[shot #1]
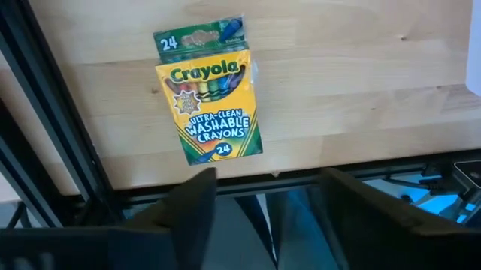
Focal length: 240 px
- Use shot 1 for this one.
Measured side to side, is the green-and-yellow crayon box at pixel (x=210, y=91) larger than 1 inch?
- yep
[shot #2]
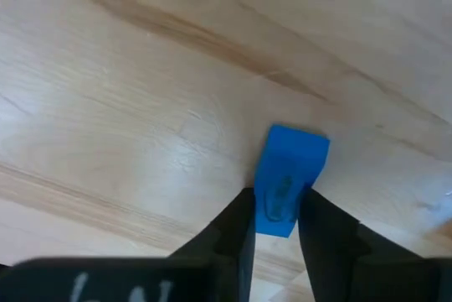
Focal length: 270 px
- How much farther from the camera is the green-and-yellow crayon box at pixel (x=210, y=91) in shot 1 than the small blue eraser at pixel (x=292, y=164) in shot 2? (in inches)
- 3.8 inches
